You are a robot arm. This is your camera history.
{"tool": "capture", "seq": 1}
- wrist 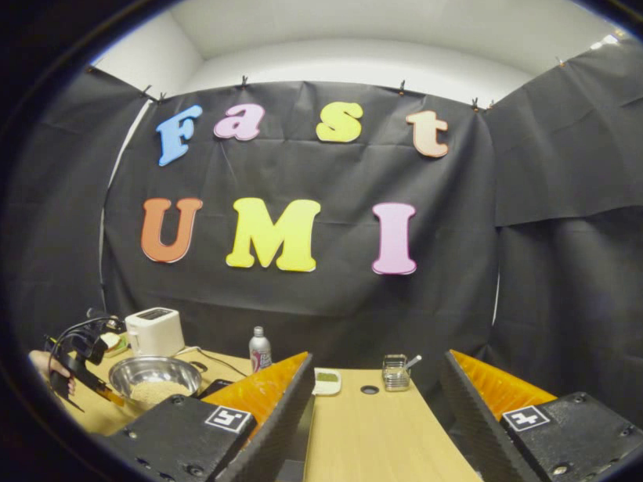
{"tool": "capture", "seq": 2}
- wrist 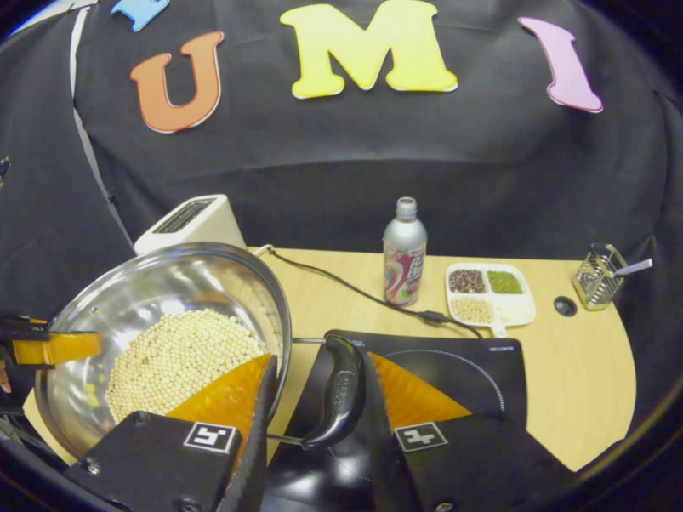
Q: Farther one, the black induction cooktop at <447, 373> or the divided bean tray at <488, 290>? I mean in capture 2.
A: the divided bean tray
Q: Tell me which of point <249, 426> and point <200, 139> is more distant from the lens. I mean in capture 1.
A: point <200, 139>
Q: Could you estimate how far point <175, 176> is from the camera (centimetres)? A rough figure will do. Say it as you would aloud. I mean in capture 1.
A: one hundred three centimetres
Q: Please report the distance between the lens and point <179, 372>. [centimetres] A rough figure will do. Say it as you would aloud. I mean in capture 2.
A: twenty centimetres
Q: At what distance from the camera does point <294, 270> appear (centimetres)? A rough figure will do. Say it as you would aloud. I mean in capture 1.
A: ninety-six centimetres
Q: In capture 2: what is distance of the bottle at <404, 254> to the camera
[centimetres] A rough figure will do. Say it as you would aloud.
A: thirty-nine centimetres
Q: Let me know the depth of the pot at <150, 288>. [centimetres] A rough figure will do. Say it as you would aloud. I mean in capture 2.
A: twenty-seven centimetres
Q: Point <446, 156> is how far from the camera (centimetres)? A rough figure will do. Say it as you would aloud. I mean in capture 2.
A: fifty-four centimetres
